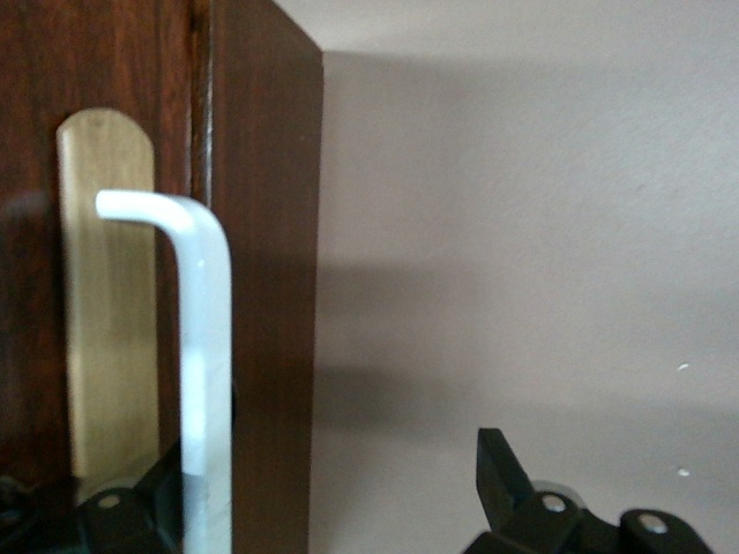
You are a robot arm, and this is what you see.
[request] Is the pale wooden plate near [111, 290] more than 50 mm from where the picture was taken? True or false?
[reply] true
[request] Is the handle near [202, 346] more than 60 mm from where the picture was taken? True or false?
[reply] true
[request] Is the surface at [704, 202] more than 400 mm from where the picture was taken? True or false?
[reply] false
